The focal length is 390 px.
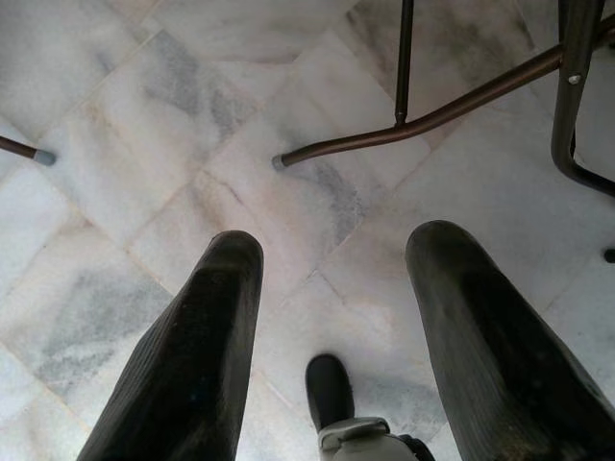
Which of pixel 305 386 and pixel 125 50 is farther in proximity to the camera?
pixel 125 50

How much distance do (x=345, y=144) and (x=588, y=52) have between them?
0.314 m

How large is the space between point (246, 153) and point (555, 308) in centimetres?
59.0

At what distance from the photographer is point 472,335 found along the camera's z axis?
6.9 centimetres

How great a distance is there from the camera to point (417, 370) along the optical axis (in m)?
0.631

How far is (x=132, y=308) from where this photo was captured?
2.132 feet

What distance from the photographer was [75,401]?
626mm

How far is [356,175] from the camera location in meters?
0.694

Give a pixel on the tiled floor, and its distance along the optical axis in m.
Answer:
[145, 144], 0.707 m

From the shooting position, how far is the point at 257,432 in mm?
611

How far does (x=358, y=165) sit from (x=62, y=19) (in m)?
0.663

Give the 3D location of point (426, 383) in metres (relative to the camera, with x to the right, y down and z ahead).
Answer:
(0.181, 0.247, 0.626)

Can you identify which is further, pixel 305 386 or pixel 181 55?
pixel 181 55

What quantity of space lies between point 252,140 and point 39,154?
377 mm

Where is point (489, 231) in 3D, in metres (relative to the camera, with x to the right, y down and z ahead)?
(0.302, 0.004, 0.669)

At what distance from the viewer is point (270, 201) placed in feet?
2.250

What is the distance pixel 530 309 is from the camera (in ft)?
0.225

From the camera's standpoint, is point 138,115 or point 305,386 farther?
point 138,115
